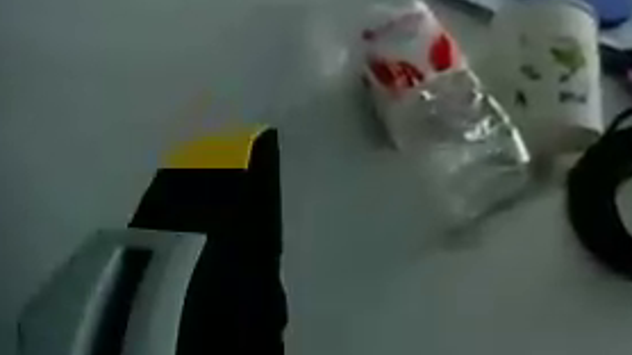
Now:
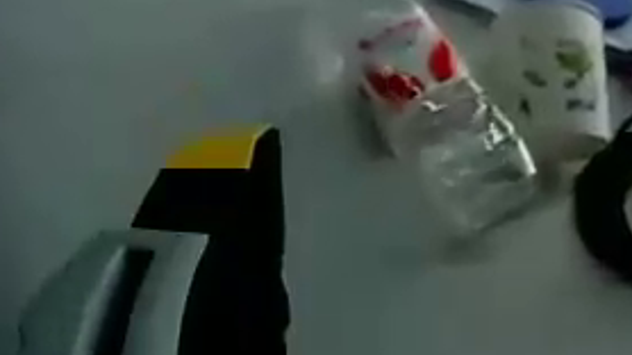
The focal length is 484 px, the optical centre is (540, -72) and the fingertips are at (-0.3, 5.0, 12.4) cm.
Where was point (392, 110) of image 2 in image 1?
[392, 98]
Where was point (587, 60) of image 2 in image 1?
[581, 56]
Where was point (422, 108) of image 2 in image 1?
[420, 98]
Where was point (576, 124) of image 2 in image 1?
[568, 115]
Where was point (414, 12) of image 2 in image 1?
[416, 7]
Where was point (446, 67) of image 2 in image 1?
[446, 58]
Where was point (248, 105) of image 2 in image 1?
[250, 102]
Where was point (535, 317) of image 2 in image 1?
[526, 304]
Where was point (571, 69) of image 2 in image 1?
[565, 64]
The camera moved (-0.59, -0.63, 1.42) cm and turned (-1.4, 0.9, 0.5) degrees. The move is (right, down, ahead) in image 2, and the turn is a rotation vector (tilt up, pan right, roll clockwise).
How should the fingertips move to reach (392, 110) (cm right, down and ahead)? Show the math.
Same point in image 1: (392, 98)
Lens distortion: too large to triangulate
Depth ≈ 21.0 cm
Right of the camera ≈ -7.0 cm
Down from the camera ≈ 8.6 cm
From the fingertips = (right, down, depth) - fingertips = (-7.0, 8.6, 21.0) - (-0.3, 5.0, 12.4) = (-6.7, 3.6, 8.6) cm
If I closed now, would that point be between the fingertips? no
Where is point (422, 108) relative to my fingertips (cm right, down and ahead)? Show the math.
Same point in image 1: (420, 98)
Lens distortion: too large to triangulate
Depth ≈ 21.1 cm
Right of the camera ≈ -5.5 cm
Down from the camera ≈ 8.5 cm
From the fingertips = (right, down, depth) - fingertips = (-5.5, 8.5, 21.1) - (-0.3, 5.0, 12.4) = (-5.2, 3.5, 8.7) cm
If I closed now, would that point be between the fingertips? no
